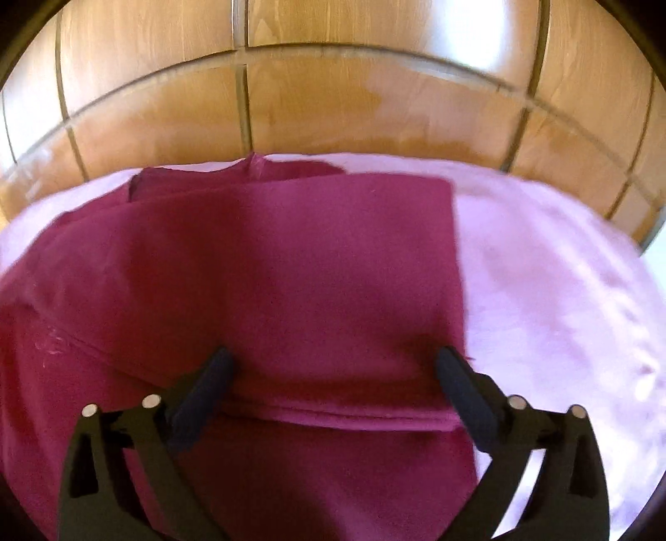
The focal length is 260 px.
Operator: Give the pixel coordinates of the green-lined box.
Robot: No green-lined box in this image.
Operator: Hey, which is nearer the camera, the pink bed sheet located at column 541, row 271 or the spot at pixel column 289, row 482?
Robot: The spot at pixel column 289, row 482.
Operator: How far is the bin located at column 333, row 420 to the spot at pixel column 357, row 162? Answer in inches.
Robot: Not visible.
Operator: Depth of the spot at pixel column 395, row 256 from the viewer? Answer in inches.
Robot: Approx. 5.1 inches.
